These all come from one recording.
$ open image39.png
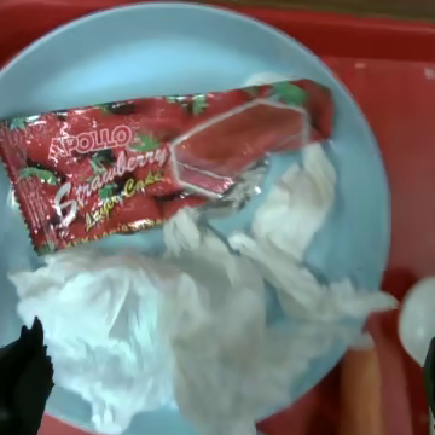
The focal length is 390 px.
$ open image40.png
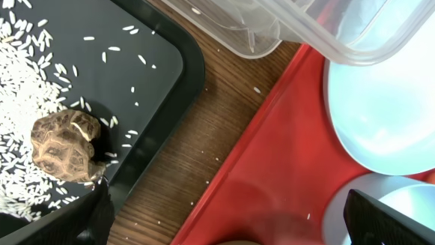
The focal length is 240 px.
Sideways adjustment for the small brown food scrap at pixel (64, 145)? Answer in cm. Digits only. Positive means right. -9.4
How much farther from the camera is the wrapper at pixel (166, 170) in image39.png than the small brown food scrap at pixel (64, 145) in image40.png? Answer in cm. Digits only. 3.3
